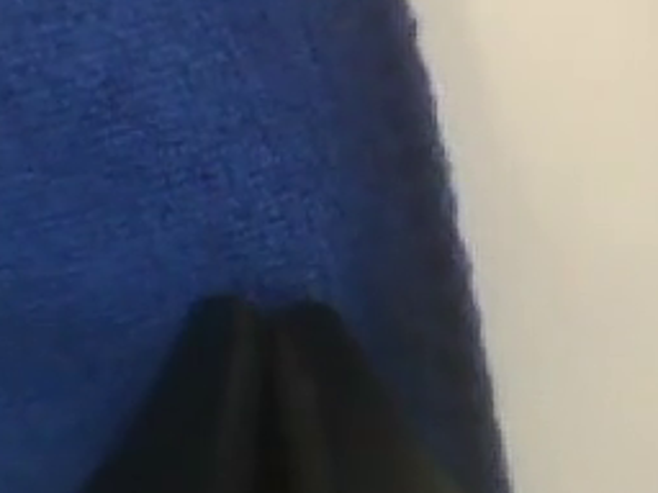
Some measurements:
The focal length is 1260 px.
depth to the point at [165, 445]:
9 centimeters
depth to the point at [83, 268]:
12 centimeters
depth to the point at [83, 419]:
12 centimeters
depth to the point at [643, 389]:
13 centimeters
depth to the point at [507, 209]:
12 centimeters
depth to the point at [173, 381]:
10 centimeters
